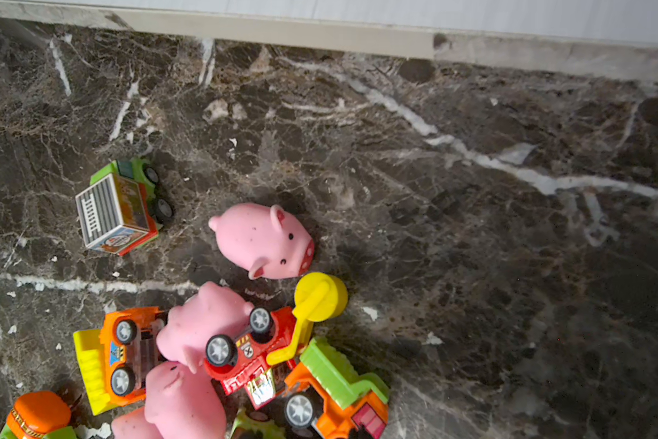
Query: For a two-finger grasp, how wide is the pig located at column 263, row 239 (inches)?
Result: About 1.2 in.
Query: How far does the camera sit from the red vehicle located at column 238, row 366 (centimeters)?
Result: 15.9 cm.
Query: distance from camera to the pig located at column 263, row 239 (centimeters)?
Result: Roughly 16.4 cm.
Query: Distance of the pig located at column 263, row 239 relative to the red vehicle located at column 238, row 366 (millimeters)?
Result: Around 54 mm.
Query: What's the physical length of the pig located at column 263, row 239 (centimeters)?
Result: It's 4.6 cm long.
